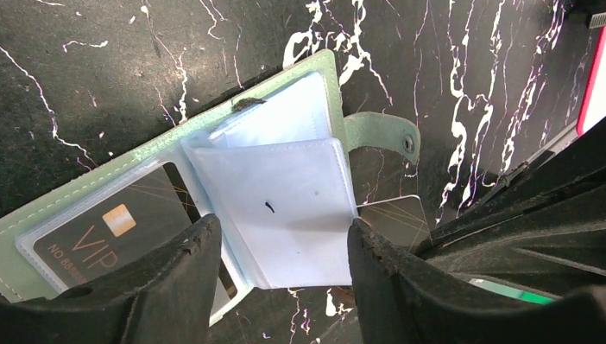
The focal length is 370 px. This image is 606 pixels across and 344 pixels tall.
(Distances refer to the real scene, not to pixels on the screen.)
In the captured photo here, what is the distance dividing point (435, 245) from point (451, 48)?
151mm

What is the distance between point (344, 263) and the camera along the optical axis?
0.158 meters

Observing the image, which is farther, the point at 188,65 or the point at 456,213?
the point at 456,213

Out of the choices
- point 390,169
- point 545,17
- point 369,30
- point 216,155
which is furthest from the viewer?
point 545,17

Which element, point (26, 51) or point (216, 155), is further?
point (216, 155)

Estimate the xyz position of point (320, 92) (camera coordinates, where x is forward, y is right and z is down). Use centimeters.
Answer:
(17.4, 0.8, -3.7)

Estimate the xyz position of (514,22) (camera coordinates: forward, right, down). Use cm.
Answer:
(29.6, 16.5, -11.7)

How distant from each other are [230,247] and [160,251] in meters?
0.071

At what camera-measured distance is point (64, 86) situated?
0.114 meters

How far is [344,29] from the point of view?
0.597 feet

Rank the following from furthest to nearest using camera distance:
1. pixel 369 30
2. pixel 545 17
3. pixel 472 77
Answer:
pixel 545 17 > pixel 472 77 > pixel 369 30

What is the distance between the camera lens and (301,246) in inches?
6.11

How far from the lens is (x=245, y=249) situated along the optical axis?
167 mm

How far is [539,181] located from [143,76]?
15.2cm

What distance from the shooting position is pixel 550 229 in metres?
0.135

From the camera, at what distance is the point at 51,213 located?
12.1cm

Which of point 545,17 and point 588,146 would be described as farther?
point 545,17

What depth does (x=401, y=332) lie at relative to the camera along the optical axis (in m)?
0.078

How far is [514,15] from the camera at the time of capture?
290 millimetres

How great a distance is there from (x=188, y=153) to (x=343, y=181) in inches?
2.37

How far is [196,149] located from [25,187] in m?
0.057

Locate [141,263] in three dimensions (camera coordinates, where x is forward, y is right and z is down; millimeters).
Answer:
(90, -40, 23)

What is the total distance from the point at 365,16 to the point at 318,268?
4.91 inches
